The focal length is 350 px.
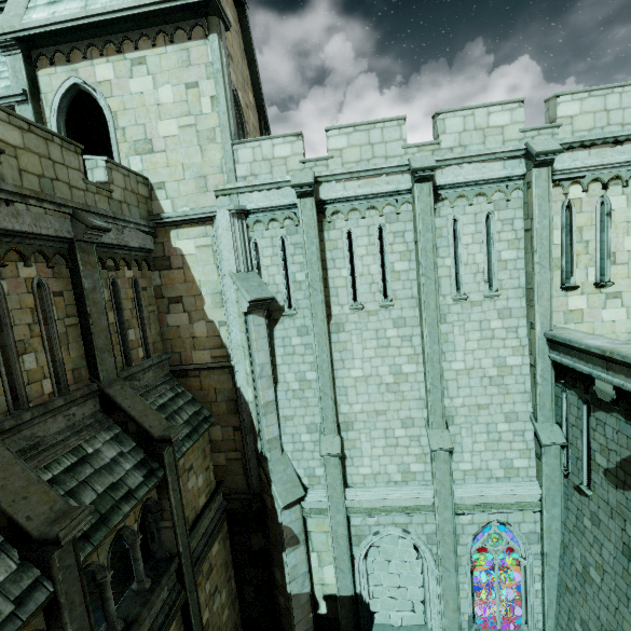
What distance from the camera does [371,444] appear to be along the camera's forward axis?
36.9 ft

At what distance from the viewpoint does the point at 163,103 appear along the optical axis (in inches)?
426

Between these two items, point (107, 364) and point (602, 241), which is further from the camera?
point (602, 241)

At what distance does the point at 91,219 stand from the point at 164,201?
140 inches

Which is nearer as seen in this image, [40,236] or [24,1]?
[40,236]

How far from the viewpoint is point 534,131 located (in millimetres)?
9857

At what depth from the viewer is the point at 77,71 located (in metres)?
11.0

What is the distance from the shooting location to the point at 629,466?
25.1 ft

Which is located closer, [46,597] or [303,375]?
[46,597]

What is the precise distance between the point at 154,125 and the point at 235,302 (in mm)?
6011

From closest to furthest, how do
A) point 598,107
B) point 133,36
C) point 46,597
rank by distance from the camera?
point 46,597 → point 598,107 → point 133,36

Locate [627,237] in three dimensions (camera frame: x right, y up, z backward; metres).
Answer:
(9.13, 2.26, -10.14)

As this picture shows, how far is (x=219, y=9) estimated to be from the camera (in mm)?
10131

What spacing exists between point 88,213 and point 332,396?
8.18 m

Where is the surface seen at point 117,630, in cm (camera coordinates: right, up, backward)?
(-395, -627, -670)

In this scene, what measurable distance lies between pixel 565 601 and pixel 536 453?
4413mm

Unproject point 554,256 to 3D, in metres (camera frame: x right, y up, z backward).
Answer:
(7.19, 1.76, -10.38)

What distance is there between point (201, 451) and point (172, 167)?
8.97 m

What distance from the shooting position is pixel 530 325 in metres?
10.4

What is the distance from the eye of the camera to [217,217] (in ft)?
35.1

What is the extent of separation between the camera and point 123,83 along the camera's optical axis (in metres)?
10.9

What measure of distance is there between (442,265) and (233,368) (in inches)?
294

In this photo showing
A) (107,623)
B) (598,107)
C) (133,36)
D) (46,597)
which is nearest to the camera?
(46,597)
